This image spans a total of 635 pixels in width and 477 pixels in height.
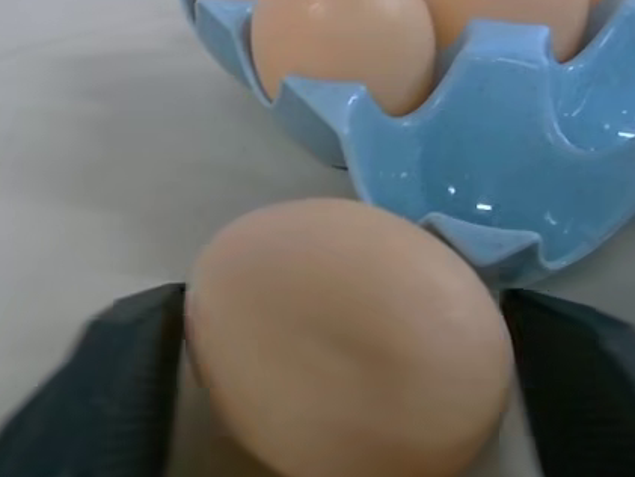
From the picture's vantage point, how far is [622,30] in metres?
0.14

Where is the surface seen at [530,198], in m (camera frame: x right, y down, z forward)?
(0.041, -0.008, 0.117)

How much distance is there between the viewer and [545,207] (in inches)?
4.51

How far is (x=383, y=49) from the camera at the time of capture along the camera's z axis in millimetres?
118

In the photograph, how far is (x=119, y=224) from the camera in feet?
0.45

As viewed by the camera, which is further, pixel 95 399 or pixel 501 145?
pixel 501 145

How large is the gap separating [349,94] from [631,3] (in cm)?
7.4

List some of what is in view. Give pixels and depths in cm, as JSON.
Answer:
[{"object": "loose egg", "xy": [343, 344], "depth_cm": 7.5}, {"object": "cup", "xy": [506, 196], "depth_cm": 11.9}]

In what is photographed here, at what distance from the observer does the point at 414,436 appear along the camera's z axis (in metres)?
0.07

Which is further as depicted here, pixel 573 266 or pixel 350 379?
pixel 573 266

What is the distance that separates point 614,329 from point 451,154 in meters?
0.05

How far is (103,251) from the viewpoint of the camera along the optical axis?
13.0cm

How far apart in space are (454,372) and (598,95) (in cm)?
9.3

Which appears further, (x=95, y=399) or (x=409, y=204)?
(x=409, y=204)

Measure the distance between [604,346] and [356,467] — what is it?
0.115 ft

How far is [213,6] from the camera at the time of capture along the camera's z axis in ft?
0.44

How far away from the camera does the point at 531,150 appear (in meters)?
0.12

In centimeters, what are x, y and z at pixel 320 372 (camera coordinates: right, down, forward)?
(0.0, 1.7, 7.5)
